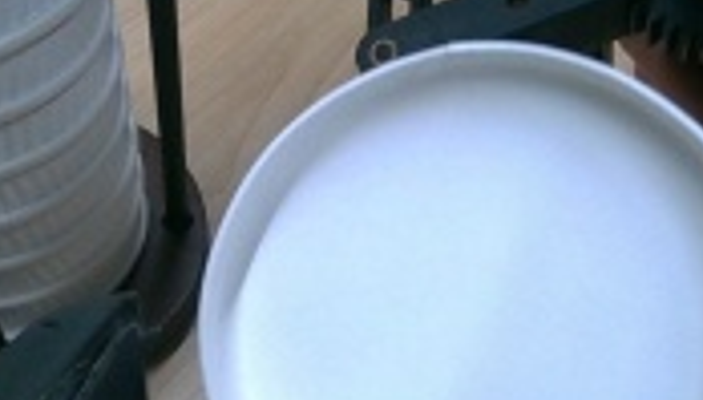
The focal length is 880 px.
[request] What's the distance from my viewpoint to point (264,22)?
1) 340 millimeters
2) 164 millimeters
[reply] 1
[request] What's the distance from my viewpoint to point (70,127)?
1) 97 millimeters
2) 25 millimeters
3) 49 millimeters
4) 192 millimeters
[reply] 4
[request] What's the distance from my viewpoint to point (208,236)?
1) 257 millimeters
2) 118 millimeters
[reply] 1
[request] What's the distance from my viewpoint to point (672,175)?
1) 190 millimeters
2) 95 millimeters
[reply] 2
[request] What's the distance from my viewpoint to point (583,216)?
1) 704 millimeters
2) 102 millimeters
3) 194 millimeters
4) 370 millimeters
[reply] 2
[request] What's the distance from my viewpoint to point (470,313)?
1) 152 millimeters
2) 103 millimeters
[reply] 2
